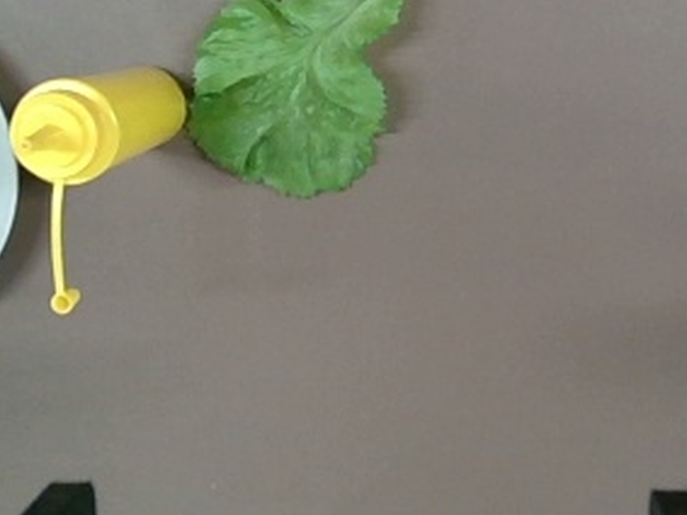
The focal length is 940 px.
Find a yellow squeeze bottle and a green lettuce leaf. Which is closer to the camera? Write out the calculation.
Yellow squeeze bottle: pixel (78, 127), depth ~ 40.4 cm
Green lettuce leaf: pixel (287, 110), depth ~ 54.0 cm
Depths: 40.4 < 54.0
Answer: yellow squeeze bottle
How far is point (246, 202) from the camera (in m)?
0.563
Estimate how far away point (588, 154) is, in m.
0.561
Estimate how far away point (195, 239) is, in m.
0.566
